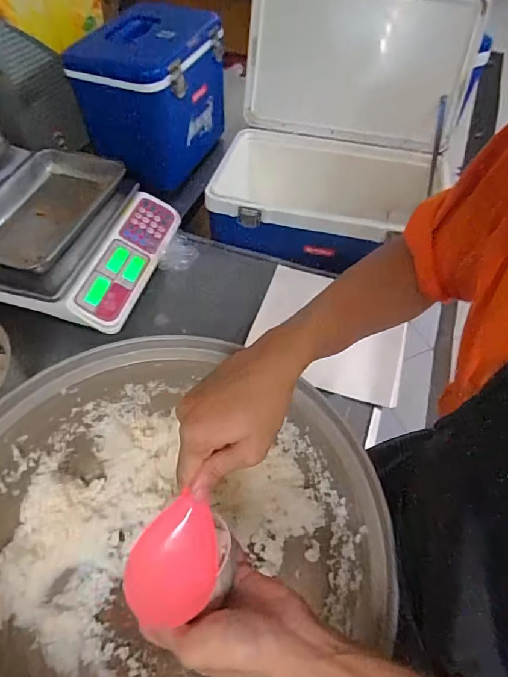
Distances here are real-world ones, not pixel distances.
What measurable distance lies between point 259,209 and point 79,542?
64.3cm

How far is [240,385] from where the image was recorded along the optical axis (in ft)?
1.154

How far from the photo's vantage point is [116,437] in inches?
25.70

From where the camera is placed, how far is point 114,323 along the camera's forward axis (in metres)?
0.787

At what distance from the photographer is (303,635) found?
1.130 ft

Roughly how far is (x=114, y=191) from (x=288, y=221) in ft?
1.151

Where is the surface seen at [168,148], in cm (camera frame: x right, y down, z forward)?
(-20.4, -45.4, 105.6)

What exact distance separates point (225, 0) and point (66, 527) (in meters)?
2.051

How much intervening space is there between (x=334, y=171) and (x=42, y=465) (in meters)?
0.897

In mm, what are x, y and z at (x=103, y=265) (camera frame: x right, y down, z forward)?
(-275, -134, 824)

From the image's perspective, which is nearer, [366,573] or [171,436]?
[366,573]

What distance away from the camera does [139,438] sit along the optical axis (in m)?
0.653

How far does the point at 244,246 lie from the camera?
965 mm

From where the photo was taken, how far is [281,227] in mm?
907

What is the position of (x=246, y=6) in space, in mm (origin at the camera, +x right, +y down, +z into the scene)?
(-33, -1424, 1863)

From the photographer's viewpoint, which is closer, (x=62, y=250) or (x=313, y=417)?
(x=313, y=417)

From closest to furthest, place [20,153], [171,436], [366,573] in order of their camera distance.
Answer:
[366,573] → [171,436] → [20,153]

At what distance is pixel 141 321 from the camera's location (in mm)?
832

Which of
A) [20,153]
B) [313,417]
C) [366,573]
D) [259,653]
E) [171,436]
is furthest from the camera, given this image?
[20,153]

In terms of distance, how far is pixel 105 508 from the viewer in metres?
0.614

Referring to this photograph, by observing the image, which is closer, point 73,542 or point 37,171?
point 73,542

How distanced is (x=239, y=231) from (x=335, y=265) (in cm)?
21.5

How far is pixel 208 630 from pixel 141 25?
1.056 meters
